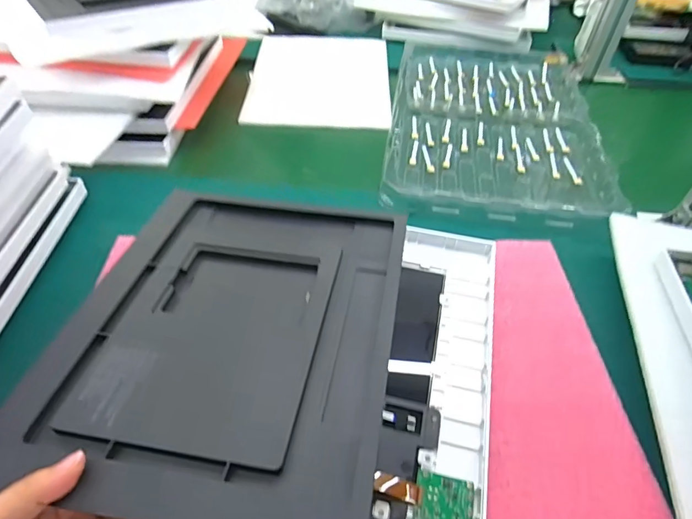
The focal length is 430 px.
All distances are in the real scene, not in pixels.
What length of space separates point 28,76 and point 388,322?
1.669ft

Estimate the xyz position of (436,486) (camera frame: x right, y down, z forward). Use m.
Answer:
(0.064, 0.162, 0.311)

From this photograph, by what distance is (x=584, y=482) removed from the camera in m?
0.327

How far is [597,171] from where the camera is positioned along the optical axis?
0.617 m

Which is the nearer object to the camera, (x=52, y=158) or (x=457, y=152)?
(x=52, y=158)

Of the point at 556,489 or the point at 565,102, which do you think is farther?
the point at 565,102

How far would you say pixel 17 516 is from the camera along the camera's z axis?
0.232 metres

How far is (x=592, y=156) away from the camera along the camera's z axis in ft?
2.080

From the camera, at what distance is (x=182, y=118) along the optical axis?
63.7 cm

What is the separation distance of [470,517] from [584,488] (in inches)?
3.82

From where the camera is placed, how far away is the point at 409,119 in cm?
69.5

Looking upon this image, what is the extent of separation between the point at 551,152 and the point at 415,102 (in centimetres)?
23.5

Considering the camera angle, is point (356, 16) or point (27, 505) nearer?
point (27, 505)

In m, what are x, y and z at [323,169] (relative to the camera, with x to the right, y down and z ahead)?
(-0.036, -0.140, 0.681)

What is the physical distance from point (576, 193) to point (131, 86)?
61.1cm

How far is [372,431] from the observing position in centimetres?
27.3

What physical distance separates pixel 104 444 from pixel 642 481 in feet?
1.245

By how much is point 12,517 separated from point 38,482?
0.061 ft

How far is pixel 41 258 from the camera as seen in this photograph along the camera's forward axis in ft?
1.559

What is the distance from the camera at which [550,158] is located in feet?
2.089

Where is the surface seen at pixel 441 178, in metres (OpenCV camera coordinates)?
(0.133, -0.113, 0.604)

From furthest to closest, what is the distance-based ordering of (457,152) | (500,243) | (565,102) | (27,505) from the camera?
(565,102)
(457,152)
(500,243)
(27,505)

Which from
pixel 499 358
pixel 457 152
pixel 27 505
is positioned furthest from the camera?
pixel 457 152
